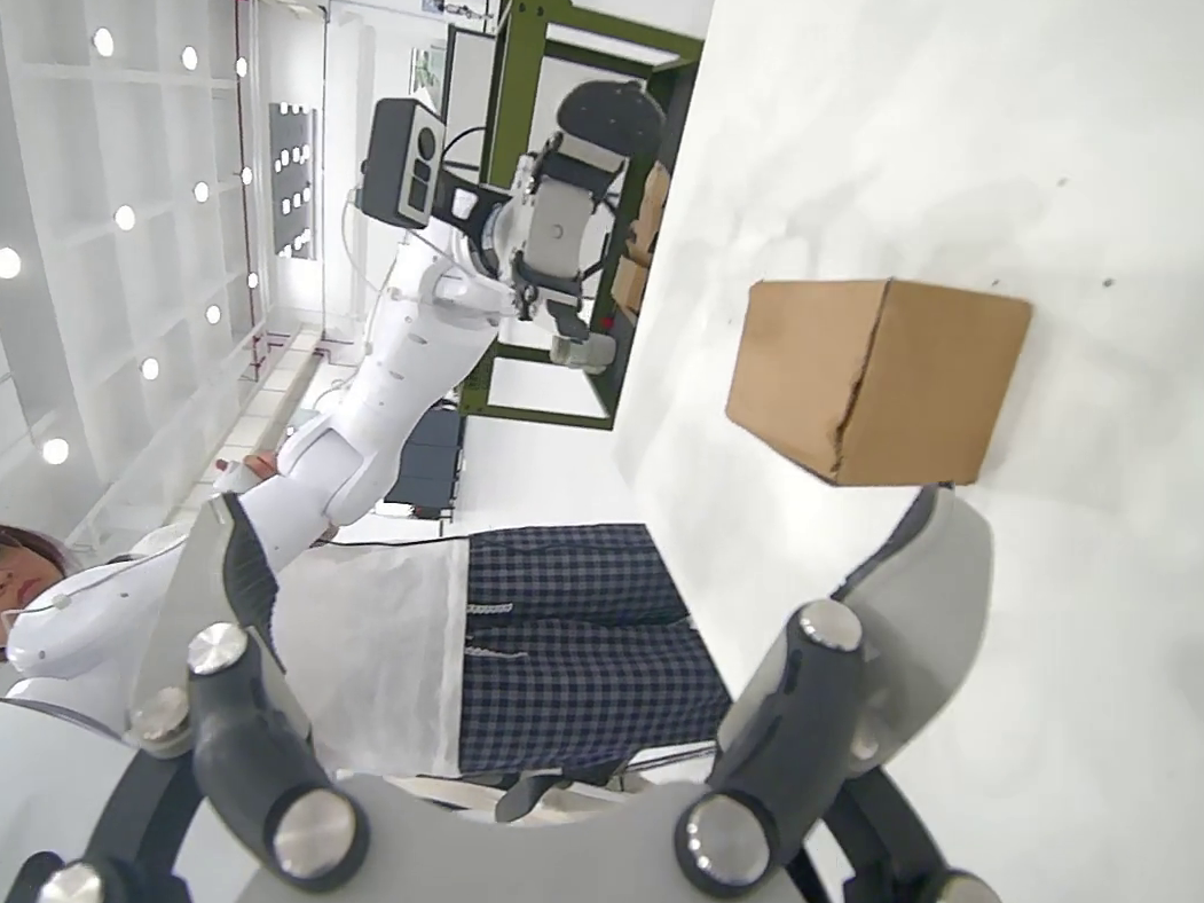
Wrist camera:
What's the actual width across the carton @ column 876, row 382? (Unit: m) Answer: 0.085 m
What's the span of the carton @ column 876, row 382 along its longest direction? (Unit: m) Answer: 0.125 m
Distance of the carton @ column 876, row 382 from the lens? (Unit: m) Answer: 0.217 m
